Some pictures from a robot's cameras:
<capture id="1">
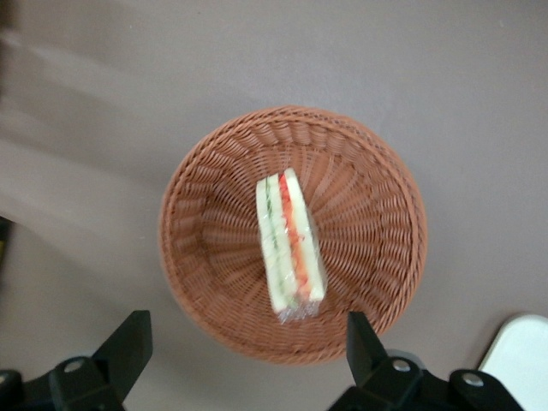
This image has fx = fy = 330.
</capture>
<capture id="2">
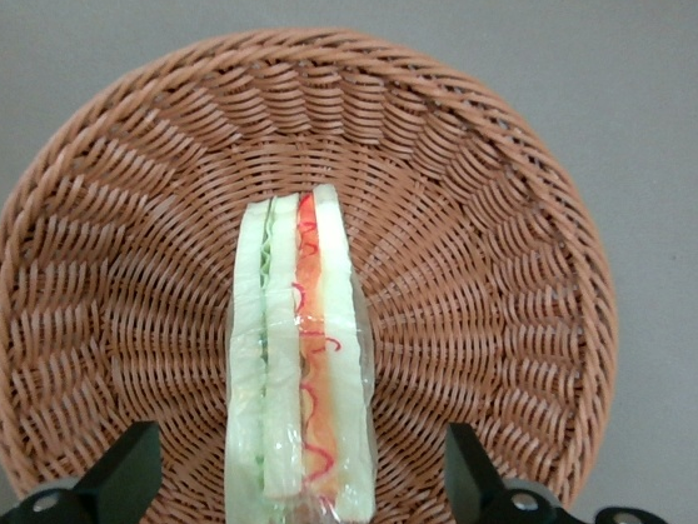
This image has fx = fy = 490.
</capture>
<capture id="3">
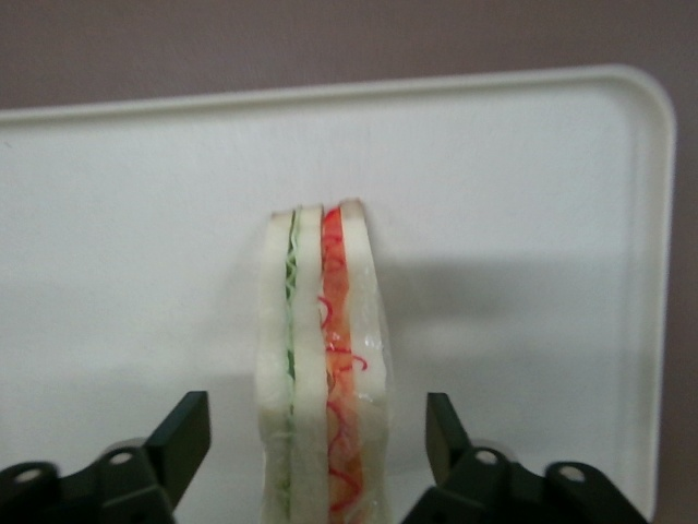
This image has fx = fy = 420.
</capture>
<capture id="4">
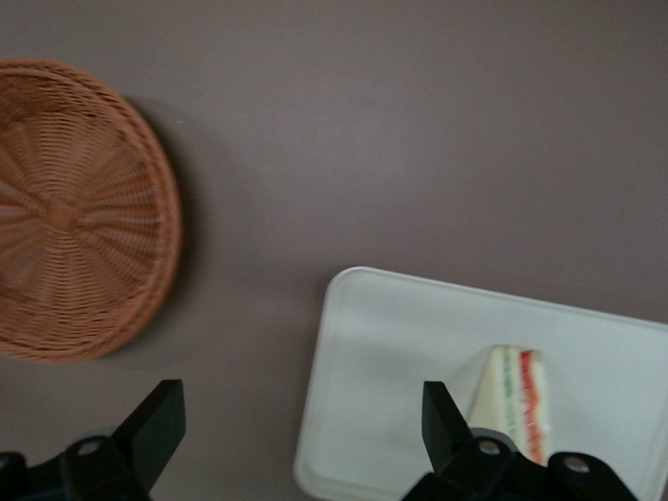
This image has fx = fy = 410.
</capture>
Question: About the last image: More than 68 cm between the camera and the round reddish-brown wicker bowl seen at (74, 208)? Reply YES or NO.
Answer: NO.

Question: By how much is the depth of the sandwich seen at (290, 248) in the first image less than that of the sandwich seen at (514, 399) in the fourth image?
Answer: 9.1 cm.

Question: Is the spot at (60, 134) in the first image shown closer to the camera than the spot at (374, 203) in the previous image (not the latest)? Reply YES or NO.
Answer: NO.

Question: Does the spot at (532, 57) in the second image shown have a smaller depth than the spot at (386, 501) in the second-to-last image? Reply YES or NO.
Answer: NO.

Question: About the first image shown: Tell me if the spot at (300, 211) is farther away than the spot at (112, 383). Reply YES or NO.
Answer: YES.

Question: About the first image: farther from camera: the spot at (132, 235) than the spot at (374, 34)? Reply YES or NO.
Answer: YES.

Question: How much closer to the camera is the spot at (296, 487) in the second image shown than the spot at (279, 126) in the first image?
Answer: 20.1 cm.

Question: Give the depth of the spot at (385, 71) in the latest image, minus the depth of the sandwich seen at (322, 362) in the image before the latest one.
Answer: 24.5 cm.

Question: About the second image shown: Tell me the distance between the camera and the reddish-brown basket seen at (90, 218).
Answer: About 23.8 cm.

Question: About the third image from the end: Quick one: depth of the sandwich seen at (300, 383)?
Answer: About 16.7 cm.

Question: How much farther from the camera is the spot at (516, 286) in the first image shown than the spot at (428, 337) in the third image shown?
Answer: 18.5 cm.

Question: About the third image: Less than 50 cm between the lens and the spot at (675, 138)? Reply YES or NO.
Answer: YES.

